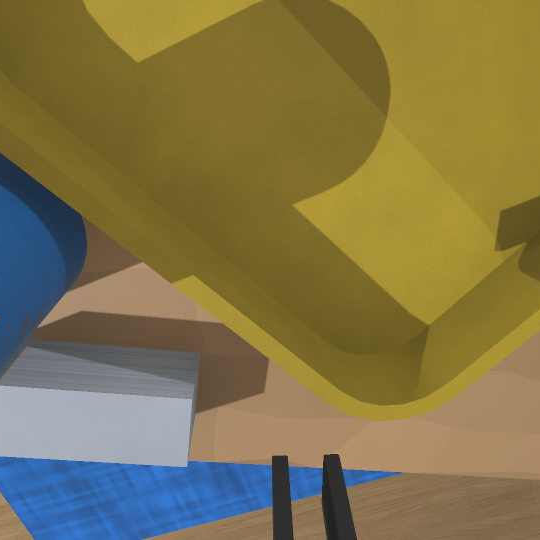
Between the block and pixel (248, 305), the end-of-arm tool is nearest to pixel (248, 305).
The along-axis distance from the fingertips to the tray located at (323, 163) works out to 9.1 centimetres.
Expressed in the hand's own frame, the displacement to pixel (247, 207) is 1.7 centimetres to the left, 5.1 centimetres up and 9.1 centimetres forward.
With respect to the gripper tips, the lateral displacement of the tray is 1.4 centimetres to the right.
